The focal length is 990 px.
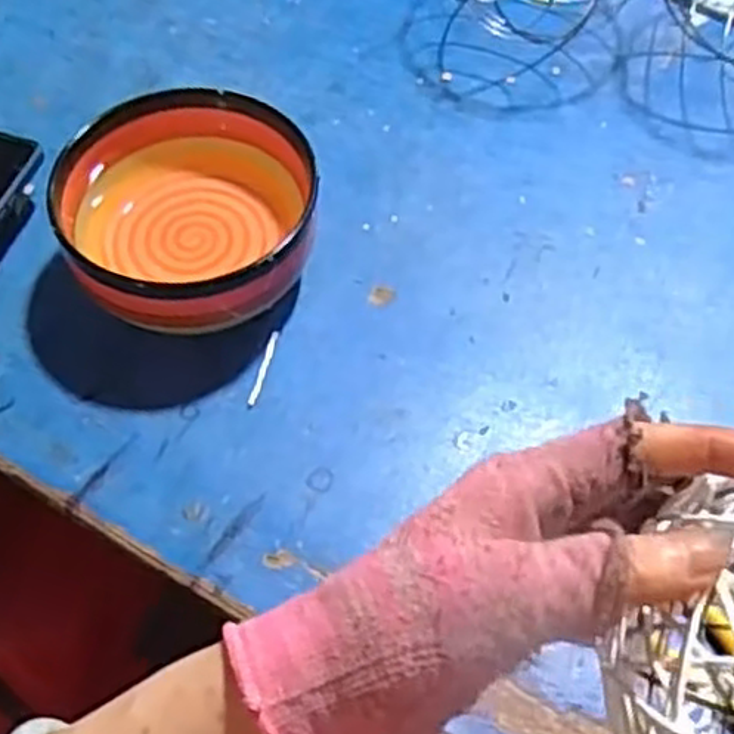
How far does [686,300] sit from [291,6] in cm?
36.0

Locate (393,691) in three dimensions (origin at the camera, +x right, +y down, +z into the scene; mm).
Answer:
(7, 89, 271)

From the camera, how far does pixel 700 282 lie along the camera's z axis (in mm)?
604

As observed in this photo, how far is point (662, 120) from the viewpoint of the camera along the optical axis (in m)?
0.674

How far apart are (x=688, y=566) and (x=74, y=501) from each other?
13.46 inches

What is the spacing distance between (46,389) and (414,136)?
0.292m

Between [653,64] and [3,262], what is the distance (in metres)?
0.456

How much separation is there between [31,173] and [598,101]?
1.228 ft

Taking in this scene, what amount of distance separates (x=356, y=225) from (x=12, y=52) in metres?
0.296

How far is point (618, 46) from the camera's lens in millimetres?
711

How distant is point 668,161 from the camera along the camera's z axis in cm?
65.3

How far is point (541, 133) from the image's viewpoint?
666 mm

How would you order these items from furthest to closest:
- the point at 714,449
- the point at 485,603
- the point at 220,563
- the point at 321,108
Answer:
the point at 321,108
the point at 220,563
the point at 714,449
the point at 485,603

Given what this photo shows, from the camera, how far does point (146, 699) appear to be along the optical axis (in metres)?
0.290

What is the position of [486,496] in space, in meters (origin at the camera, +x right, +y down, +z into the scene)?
(0.035, 0.039, 0.297)

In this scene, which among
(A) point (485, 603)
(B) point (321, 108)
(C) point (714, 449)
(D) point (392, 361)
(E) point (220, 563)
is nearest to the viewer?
(A) point (485, 603)

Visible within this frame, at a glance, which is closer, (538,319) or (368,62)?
(538,319)

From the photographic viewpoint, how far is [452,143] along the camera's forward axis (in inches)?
26.04

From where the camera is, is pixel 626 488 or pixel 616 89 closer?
pixel 626 488

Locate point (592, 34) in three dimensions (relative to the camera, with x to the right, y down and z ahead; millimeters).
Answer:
(157, -232, 714)

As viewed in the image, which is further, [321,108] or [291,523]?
[321,108]

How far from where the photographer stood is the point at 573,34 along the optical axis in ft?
2.342

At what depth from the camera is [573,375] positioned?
56.5 centimetres
